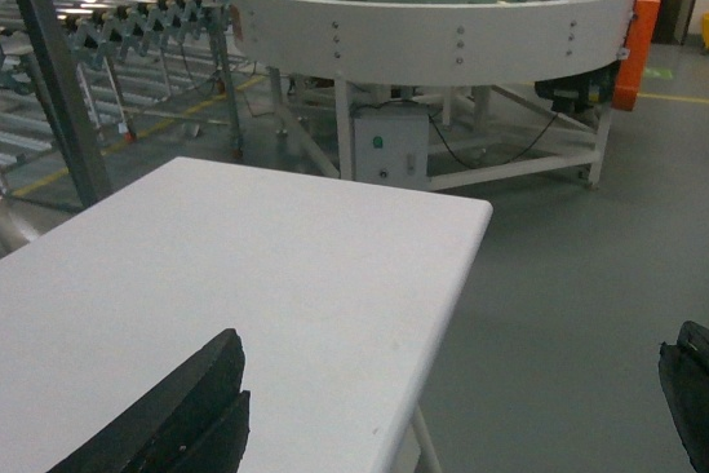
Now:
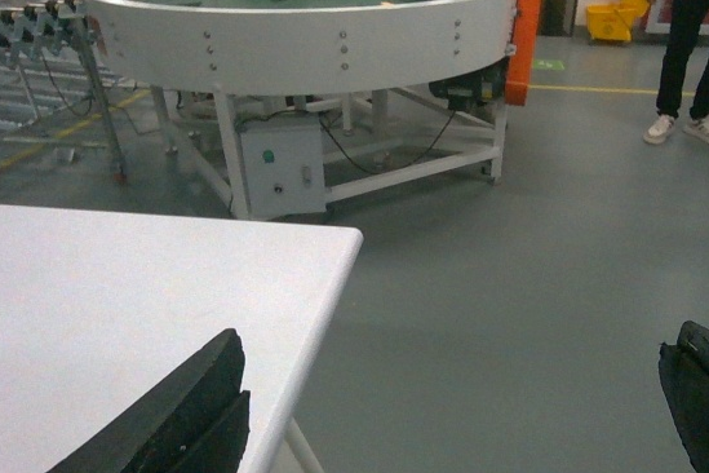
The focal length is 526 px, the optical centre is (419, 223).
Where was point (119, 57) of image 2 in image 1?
[253, 43]
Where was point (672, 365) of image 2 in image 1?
on the gripper
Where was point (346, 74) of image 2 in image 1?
[460, 68]
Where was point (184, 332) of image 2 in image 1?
[339, 272]
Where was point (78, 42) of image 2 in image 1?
[214, 28]
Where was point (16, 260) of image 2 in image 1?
[196, 202]
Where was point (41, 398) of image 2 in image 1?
[231, 309]
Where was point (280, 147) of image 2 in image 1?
[390, 135]
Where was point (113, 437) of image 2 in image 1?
on the gripper
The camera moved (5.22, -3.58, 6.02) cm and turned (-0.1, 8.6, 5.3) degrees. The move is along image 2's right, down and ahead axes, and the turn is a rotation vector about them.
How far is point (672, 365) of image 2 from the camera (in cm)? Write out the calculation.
Same point in image 1: it moves with the camera, so can't triangulate
Depth ≈ 10.3 cm
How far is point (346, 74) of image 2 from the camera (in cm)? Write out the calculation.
Same point in image 1: (460, 68)
Lens distortion: small
Corrected for the turn = (460, 68) rotated by (0.1, -8.6, -5.3) degrees = (366, 67)
Shift in x = 366 - 346 = 20 px
Pixels from centre = 366 - 419 = -53 px
Depth = (focal length · move right - pixels from centre · move ahead) / shift = (526 · 5.22 - (-53) · 6.02) / 20 = (2745.72 - (-319.06)) / 20 = 3064.78 / 20 = 153.2 cm
